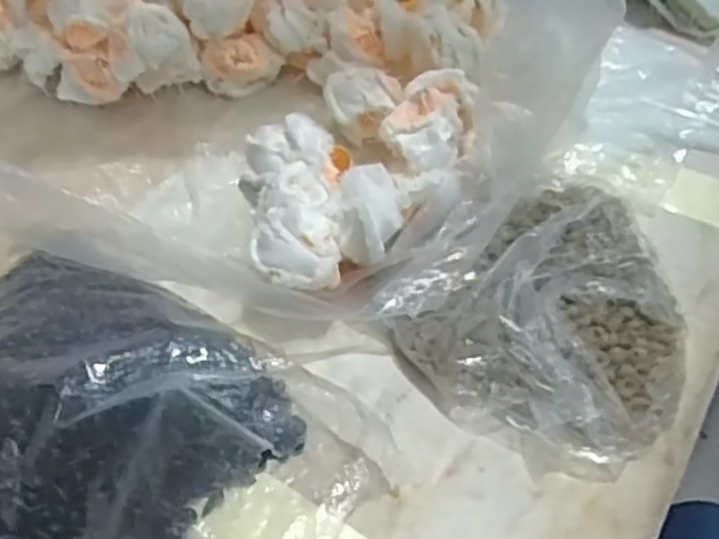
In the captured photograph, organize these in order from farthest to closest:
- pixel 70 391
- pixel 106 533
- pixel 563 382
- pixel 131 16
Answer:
pixel 131 16 > pixel 563 382 > pixel 70 391 > pixel 106 533

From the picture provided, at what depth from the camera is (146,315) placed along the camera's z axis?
1.221 feet

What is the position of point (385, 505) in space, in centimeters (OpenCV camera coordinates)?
(1.2, 11.2, 35.6)

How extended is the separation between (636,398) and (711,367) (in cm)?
5.4

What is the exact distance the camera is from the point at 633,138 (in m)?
0.504

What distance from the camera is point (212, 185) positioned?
1.613 ft

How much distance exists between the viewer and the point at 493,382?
38.1cm

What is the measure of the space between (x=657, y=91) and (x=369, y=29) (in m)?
0.202

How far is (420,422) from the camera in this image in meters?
0.384

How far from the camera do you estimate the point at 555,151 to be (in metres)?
0.502

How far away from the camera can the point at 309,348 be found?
414mm

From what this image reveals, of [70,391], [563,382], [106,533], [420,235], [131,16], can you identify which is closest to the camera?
[106,533]

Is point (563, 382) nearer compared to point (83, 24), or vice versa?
point (563, 382)

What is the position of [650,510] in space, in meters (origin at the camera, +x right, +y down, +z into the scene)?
(0.136, 0.113, 0.357)

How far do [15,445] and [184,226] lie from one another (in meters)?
0.185

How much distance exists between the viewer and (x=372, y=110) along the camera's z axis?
0.486 meters

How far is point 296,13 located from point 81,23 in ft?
0.491

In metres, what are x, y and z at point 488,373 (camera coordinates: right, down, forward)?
(0.065, 0.053, 0.385)

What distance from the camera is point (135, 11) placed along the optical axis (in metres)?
0.495

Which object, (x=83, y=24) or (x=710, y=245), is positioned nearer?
(x=710, y=245)

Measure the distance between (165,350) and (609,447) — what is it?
0.216 m

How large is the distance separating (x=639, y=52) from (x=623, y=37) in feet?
0.091
